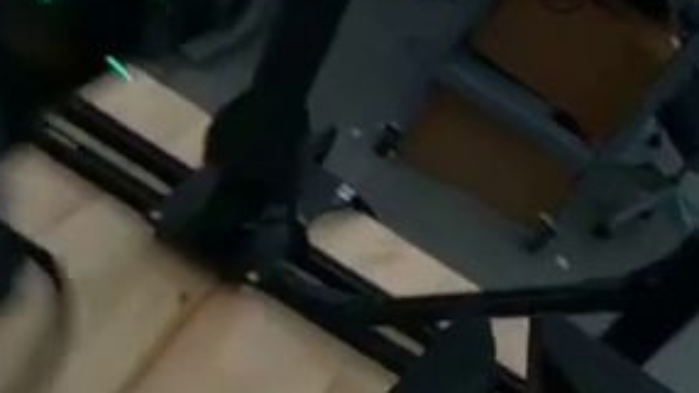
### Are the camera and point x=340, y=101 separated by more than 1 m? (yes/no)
yes

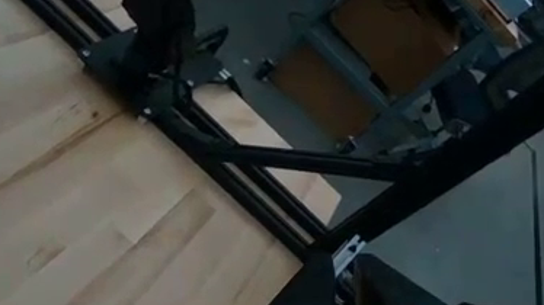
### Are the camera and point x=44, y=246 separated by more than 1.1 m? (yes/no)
no

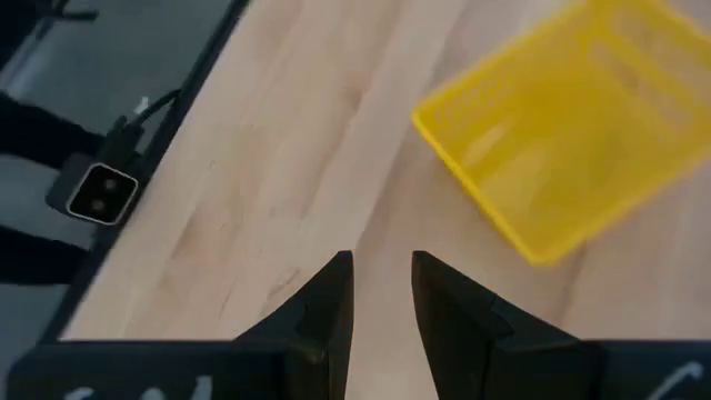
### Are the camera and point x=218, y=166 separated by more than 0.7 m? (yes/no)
no

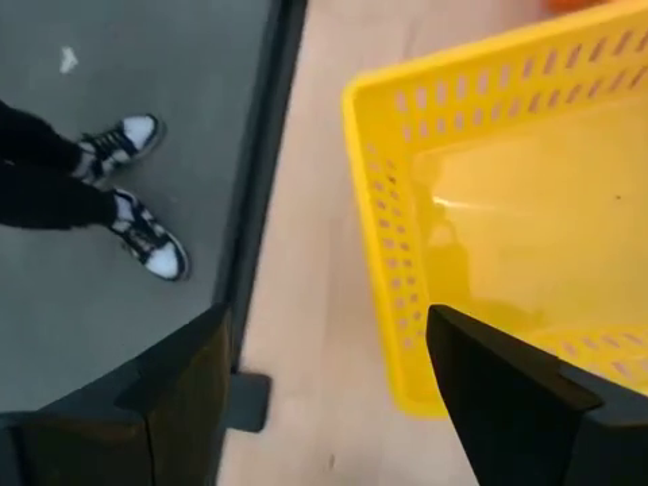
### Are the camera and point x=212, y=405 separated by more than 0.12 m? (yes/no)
no

